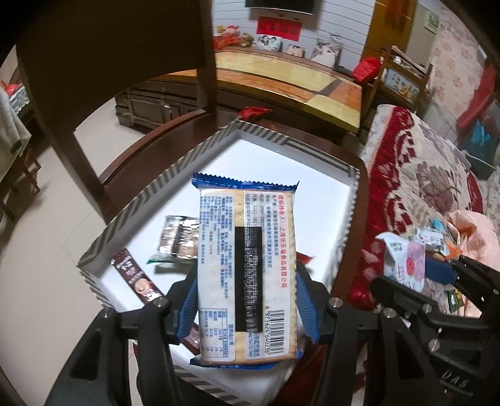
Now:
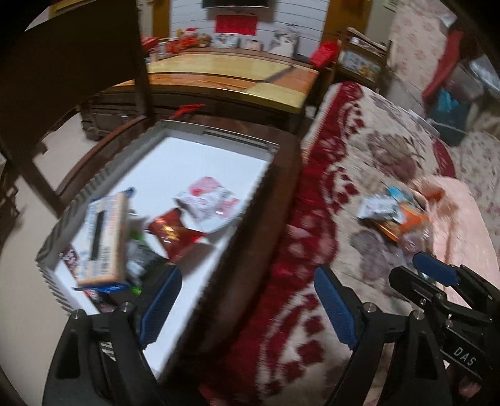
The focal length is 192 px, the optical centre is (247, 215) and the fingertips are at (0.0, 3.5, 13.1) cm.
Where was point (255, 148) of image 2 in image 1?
[336, 169]
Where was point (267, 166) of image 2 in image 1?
[354, 192]
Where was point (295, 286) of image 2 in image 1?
[368, 307]
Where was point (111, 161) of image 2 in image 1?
[184, 157]
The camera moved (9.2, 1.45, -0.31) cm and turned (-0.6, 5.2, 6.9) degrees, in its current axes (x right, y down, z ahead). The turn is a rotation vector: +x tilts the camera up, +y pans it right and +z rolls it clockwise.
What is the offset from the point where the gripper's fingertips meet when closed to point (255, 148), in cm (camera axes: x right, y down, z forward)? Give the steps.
Match in image 1: (336, 169)
Lens distortion: too large to triangulate
Estimated depth ≈ 28.8 cm
Right of the camera ≈ 1.2 cm
Down from the camera ≈ -10.5 cm
From the fingertips = (right, down, depth) - fingertips = (1.2, -10.5, 28.8) - (0.0, 3.5, 13.1) = (1.2, -14.0, 15.7) cm
Between the fingers? no
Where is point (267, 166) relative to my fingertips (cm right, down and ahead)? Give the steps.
Match in image 1: (354, 192)
Lens distortion: too large to triangulate
Estimated depth ≈ 24.1 cm
Right of the camera ≈ 2.6 cm
Down from the camera ≈ -6.4 cm
From the fingertips = (right, down, depth) - fingertips = (2.6, -6.4, 24.1) - (0.0, 3.5, 13.1) = (2.6, -9.9, 11.0) cm
Between the fingers? no
